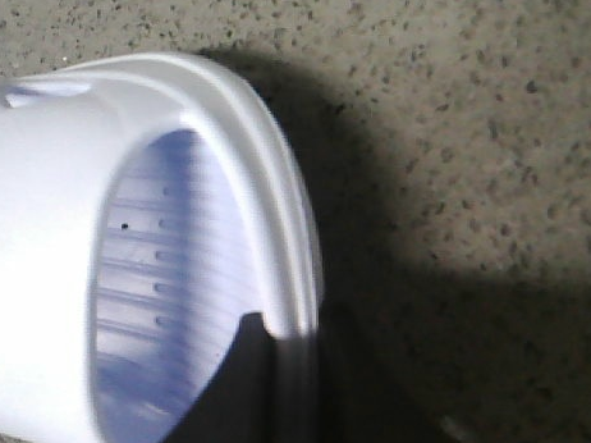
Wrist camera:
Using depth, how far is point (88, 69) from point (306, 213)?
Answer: 3.0 in
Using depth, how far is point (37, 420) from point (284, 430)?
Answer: 2.8 in
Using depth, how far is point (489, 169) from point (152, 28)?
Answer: 4.7 in
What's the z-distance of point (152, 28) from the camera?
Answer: 7.6 in
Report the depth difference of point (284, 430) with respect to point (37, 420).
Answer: -2.0 in
